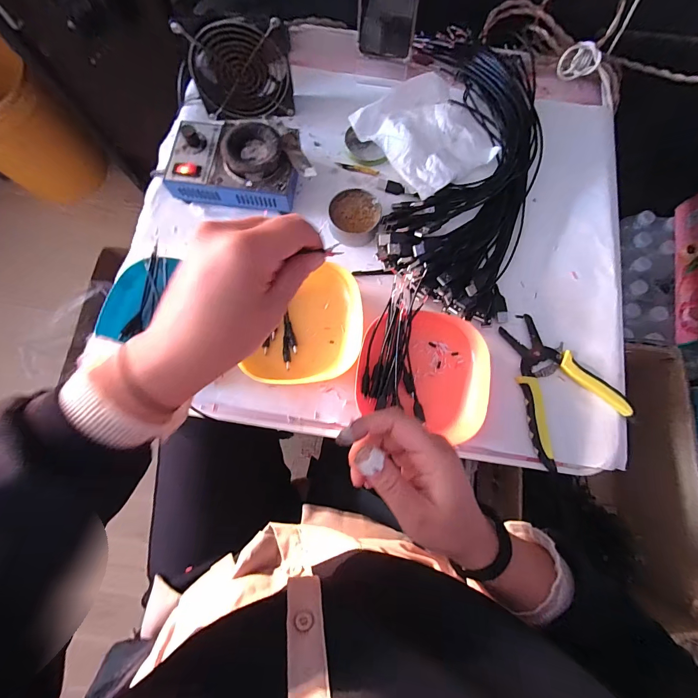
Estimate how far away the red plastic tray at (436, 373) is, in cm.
37.3
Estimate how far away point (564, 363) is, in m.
0.376
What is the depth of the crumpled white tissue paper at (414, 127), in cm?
44.0
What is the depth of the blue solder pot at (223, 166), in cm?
41.4
